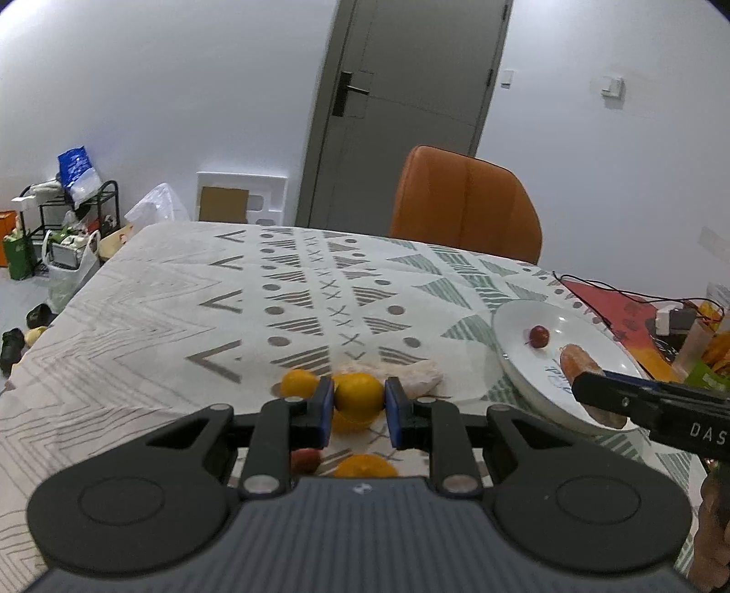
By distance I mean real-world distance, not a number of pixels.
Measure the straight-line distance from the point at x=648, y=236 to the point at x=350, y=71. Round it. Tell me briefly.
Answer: Around 142 cm.
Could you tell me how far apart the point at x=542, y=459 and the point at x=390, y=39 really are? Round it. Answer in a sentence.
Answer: I'd say 179 cm.
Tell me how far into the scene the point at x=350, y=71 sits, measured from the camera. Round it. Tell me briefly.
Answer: Maybe 134 cm.
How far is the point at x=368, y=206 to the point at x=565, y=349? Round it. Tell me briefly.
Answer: Close to 163 cm.
